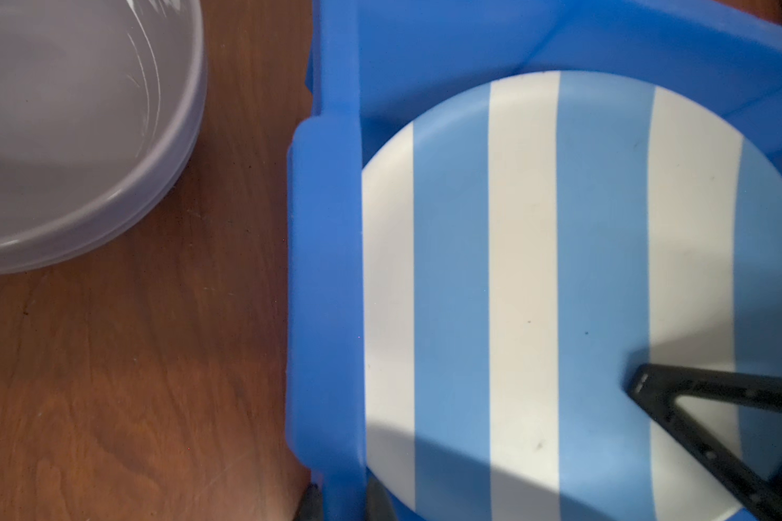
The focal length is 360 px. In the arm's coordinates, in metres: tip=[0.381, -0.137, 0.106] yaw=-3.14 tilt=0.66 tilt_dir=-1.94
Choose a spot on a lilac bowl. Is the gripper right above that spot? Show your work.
Lilac bowl: pixel (11, 120)
Going straight down, the gripper lands at: (342, 501)
Offset right in the image ~ -0.130 m
Offset up in the image ~ 0.133 m
Image right, in the arm's axes = (cos(yaw), sin(yaw)) = (cos(-3.14), sin(-3.14)) = (-1.000, -0.002)
Image up, in the arm's axes = (-sin(yaw), cos(yaw)) = (0.002, -1.000)
Move = offset right * image right + offset up * image up = -0.130 * (-1.000, -0.002) + 0.133 * (0.002, -1.000) = (0.130, -0.133) m
Goal = tip + move = (0.381, -0.137) + (0.130, -0.133) = (0.511, -0.270) m
Distance to move = sqrt(0.130**2 + (-0.133)**2) = 0.186 m
Lined up (within 0.02 m)? 0.186 >= 0.02, so no
